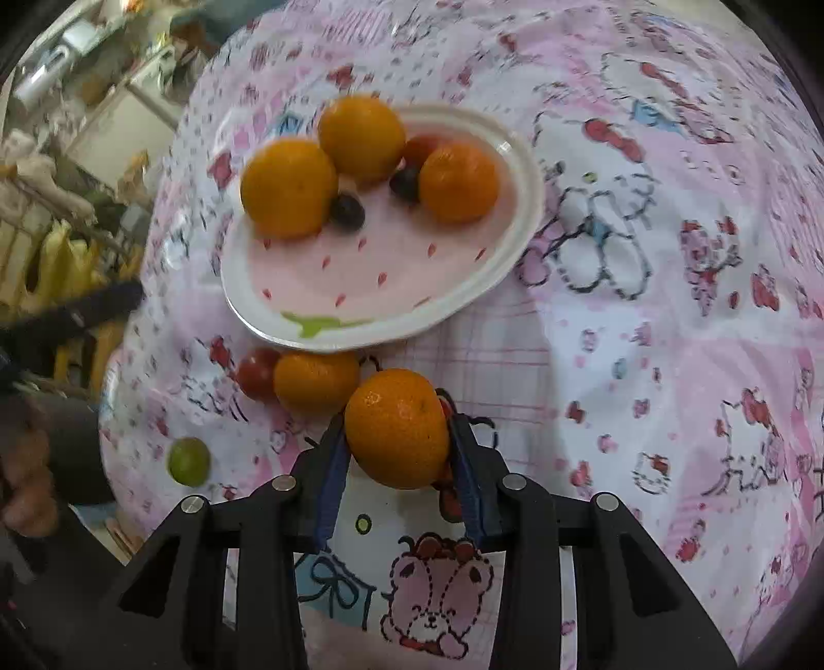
measured depth of the plate at column 330, row 291: 6.9 inches
the orange at column 393, row 419 real width: 1.3 inches
